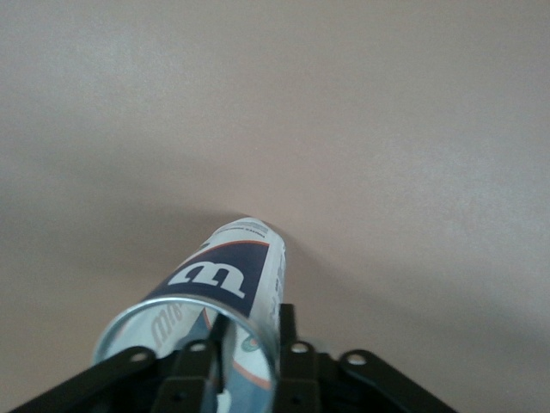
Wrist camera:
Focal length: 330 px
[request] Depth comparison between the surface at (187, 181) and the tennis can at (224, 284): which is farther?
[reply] the surface at (187, 181)
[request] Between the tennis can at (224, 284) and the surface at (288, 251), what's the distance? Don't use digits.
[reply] eight inches
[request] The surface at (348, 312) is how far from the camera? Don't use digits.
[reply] thirteen inches
